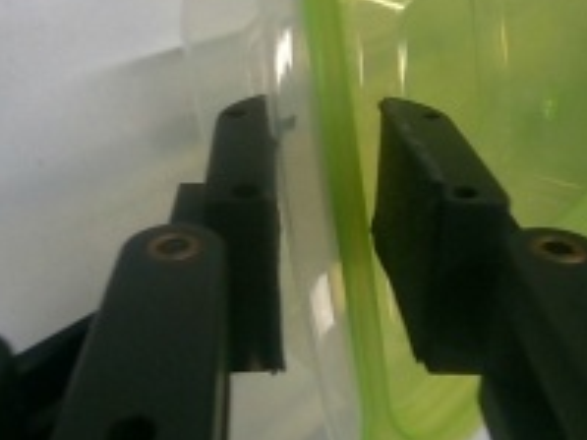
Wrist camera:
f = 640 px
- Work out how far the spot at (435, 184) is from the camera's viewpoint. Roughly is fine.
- 8 cm.
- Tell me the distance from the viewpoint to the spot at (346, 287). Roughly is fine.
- 11 cm.
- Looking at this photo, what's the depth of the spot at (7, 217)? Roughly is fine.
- 12 cm.
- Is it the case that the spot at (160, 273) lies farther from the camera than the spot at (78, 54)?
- No.
